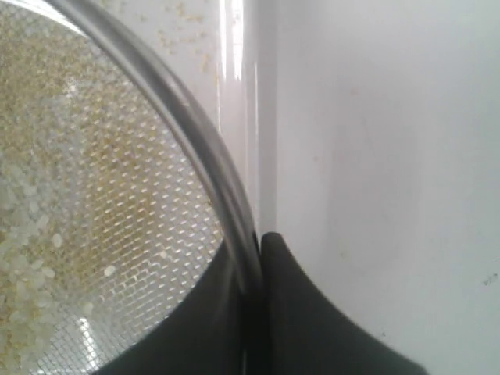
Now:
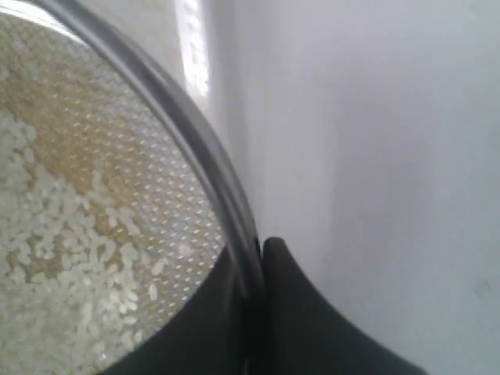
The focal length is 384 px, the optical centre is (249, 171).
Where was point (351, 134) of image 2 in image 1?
[379, 139]
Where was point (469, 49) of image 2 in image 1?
[497, 57]
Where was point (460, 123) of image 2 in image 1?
[486, 129]
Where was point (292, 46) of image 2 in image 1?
[322, 49]
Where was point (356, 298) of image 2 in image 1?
[379, 299]
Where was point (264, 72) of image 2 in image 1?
[293, 75]
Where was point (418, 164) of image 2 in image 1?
[444, 169]
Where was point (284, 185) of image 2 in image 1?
[310, 188]
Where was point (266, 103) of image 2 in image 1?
[294, 106]
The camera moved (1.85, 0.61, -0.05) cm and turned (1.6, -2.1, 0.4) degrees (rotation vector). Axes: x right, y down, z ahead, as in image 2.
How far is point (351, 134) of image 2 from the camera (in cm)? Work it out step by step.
Match in image 1: (379, 139)
Lens distortion: small
With the camera's turn undone = (379, 139) rotated by (-1.6, 2.1, -0.4) degrees = (394, 148)
Shift in x = 394 − 351 = 43 px
Pixels from centre = 394 − 249 = 145 px
Depth = (focal length × move right − pixels from centre × move ahead) / shift = (384 × 1.85 − 145 × (-0.05)) / 43 = (710.4 − (-7.25)) / 43 = 717.65 / 43 = 16.7 cm
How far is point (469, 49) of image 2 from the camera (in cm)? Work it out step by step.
Match in image 1: (497, 57)
Lens distortion: small
With the camera's turn undone = (497, 57) rotated by (-1.6, 2.1, -0.4) degrees = (515, 64)
Shift in x = 515 − 469 = 46 px
Pixels from centre = 515 − 249 = 266 px
Depth = (focal length × move right − pixels from centre × move ahead) / shift = (384 × 1.85 − 266 × (-0.05)) / 46 = (710.4 − (-13.3)) / 46 = 723.7 / 46 = 15.7 cm
